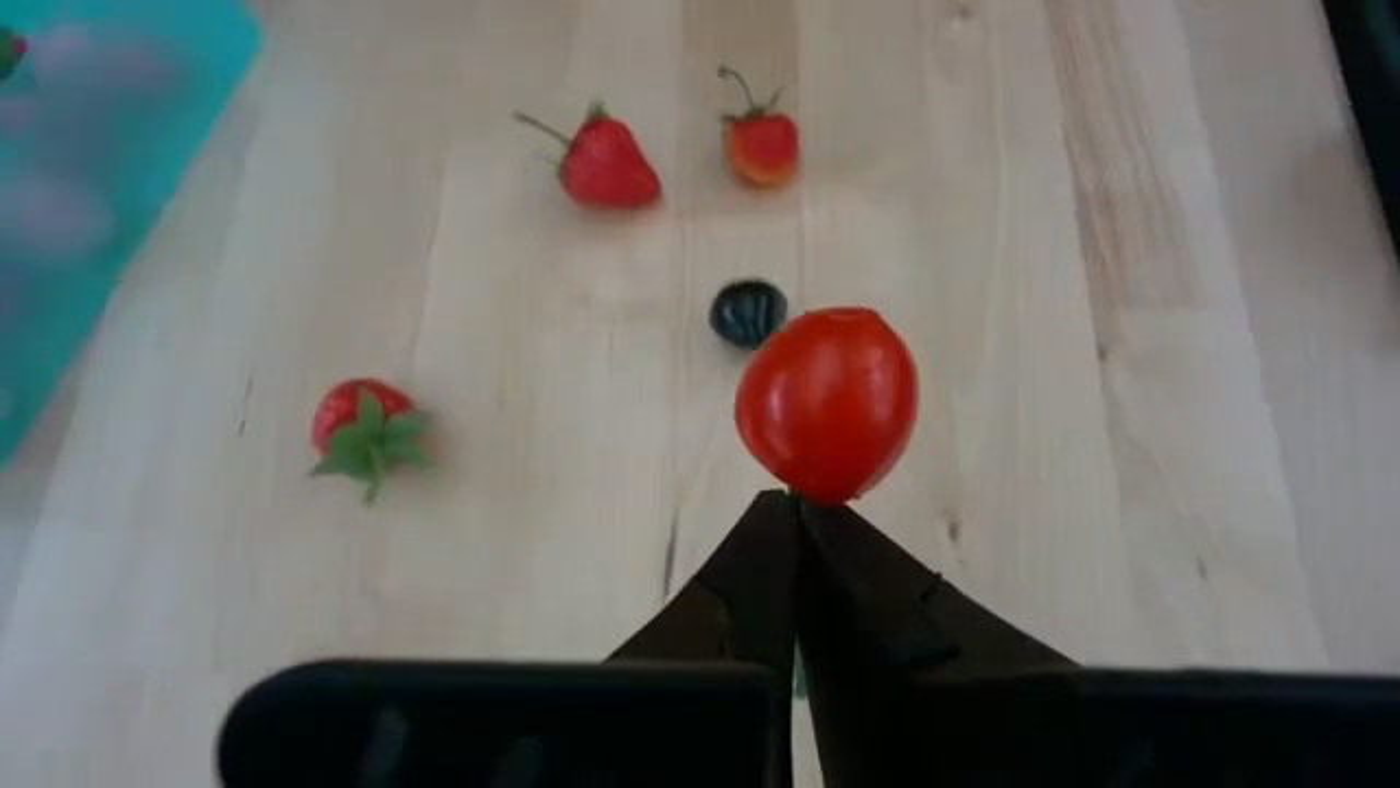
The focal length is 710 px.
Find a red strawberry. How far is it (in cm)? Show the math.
Location: (609, 178)
Edge pixels: (558, 176), (626, 128)
Size in pixels = √((626 − 558)² + (176 − 128)²) = 83 px
Actual size ≈ 3.0 cm
Distance from the camera = focal length × actual size / size in pixels = 710 × 3.0 / 83 = 25.7 cm
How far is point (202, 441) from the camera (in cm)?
26.3
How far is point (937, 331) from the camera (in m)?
0.24
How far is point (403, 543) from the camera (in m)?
0.24
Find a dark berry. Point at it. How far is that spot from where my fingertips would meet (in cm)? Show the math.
Where the fingertips would meet: pixel (771, 525), depth ≈ 11.0 cm
Dark berry: pixel (747, 309), depth ≈ 23.4 cm
Ahead = object depth − fingertip depth = 23.4 − 11.0 = 12.4 cm
Right of the fingertips ≈ 0.3 cm
Down from the fingertips ≈ -4.9 cm
Total distance = √(ahead² + right² + down²) = √(12.4² + 0.3² + (-4.9)²) = 13.3 cm
